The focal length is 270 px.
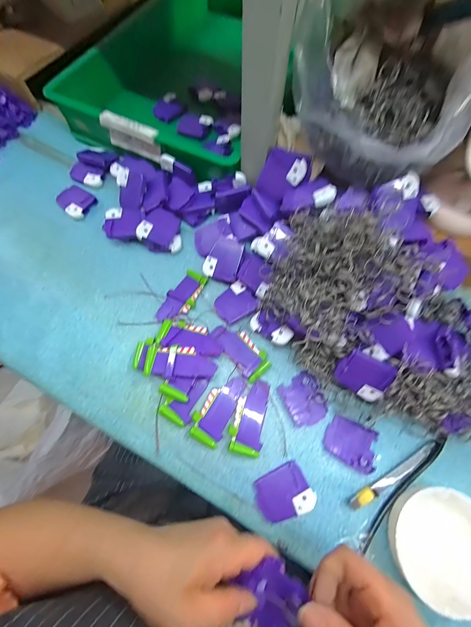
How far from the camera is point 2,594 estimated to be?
23.4 cm

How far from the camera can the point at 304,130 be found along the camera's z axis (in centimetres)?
34.5

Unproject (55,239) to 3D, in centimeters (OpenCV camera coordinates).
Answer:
(-29.3, -12.1, 43.6)

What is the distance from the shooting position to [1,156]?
19.12 inches

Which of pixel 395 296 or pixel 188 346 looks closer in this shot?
pixel 395 296

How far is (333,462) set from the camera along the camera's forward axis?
32.4cm

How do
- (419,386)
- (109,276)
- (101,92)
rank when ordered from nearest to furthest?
(419,386)
(109,276)
(101,92)

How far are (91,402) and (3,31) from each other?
2.379 ft

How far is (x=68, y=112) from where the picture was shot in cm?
46.2

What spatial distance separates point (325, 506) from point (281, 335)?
20.3 cm

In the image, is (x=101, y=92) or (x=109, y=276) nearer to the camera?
(x=109, y=276)

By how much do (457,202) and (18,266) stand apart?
641 millimetres

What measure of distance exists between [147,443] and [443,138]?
1.541 ft

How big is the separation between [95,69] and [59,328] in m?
0.474

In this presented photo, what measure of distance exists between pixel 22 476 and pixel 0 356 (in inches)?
16.00

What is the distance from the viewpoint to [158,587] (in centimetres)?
19.9

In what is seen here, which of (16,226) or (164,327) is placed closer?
(164,327)

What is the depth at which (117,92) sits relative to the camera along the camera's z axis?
1.718 ft

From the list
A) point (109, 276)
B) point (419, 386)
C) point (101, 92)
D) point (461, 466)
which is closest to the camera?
point (419, 386)

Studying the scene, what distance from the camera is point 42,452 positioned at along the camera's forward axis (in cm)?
62.1

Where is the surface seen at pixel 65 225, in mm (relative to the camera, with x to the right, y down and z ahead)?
(-280, -146, 443)

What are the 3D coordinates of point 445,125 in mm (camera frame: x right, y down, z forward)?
(209, -187, 266)

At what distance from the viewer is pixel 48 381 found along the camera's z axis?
359mm
